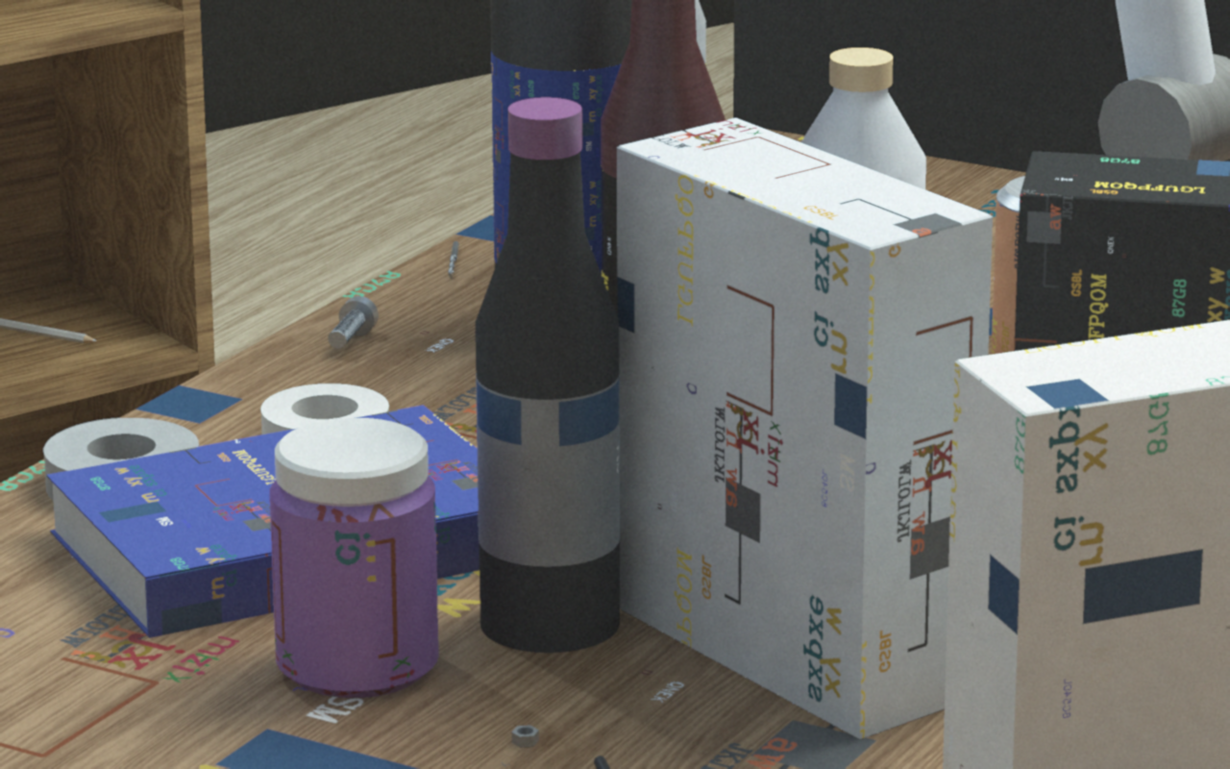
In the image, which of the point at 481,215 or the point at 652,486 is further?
the point at 481,215

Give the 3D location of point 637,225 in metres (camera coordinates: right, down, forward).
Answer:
(0.009, -0.066, 1.660)

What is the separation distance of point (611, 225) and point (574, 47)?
3.70 inches

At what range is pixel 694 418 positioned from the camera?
1.659 m

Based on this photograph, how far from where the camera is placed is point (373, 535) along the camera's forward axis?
5.329ft

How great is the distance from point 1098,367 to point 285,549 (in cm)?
36.5

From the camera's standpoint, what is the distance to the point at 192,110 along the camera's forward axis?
315.5cm

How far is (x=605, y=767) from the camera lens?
1585mm

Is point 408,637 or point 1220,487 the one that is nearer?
point 1220,487

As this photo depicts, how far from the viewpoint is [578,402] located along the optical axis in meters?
1.657

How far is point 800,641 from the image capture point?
163.4 centimetres

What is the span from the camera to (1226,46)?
231.0 cm

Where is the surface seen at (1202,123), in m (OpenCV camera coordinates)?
(0.288, -0.128, 1.966)

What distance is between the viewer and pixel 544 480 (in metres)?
1.666

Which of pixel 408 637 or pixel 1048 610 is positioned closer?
pixel 1048 610

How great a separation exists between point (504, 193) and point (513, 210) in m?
0.361

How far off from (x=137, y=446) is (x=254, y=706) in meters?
0.261
